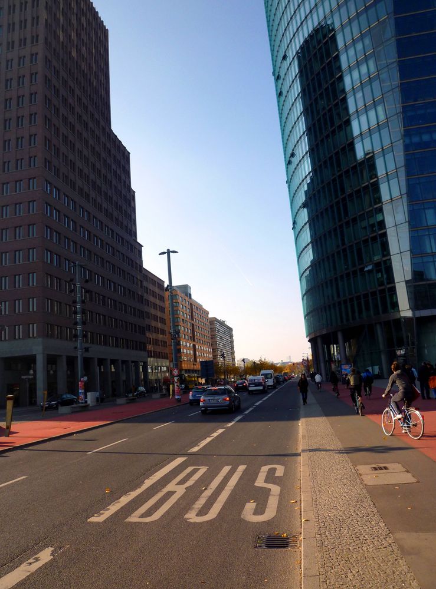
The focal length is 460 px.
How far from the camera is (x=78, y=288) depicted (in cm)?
4309

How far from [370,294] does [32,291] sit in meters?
42.4

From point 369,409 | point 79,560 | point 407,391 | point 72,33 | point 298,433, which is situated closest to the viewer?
point 79,560

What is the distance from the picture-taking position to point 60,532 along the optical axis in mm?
6086

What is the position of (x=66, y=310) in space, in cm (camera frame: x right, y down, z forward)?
(-2128, 229, 6412)

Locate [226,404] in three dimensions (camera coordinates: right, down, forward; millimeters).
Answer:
(447, 5993, 24656)

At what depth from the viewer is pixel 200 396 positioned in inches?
1465

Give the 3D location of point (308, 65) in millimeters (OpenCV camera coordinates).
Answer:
(13201, -33607, 66562)

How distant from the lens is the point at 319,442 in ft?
39.2

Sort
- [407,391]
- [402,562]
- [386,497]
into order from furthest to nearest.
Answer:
[407,391] → [386,497] → [402,562]

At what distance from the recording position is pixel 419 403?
65.5 feet

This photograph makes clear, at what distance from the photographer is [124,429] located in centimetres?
1988

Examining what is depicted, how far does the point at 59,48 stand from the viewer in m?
72.9

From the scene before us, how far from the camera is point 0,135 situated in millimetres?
64250

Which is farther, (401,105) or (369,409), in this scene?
(401,105)

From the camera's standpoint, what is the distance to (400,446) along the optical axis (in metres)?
10.4

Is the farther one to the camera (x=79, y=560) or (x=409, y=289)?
(x=409, y=289)

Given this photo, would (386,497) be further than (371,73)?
No

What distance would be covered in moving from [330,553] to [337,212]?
59822 millimetres

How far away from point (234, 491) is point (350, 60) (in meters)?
61.7

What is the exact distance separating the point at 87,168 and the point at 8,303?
1177 inches

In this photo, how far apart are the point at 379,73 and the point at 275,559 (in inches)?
2323

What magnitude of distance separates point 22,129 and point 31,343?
30.5 metres
